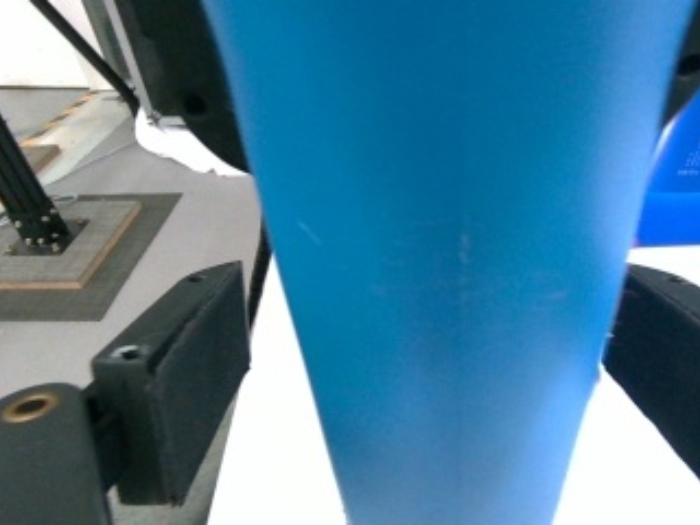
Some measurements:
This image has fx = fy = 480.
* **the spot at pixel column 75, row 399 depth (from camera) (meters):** 0.07
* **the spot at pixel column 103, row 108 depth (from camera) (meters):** 2.41
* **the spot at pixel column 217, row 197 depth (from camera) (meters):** 1.69
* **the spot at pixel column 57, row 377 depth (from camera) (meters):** 1.15
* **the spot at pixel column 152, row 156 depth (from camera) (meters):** 1.97
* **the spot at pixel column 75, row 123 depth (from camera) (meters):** 2.29
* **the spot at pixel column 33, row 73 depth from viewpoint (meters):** 2.70
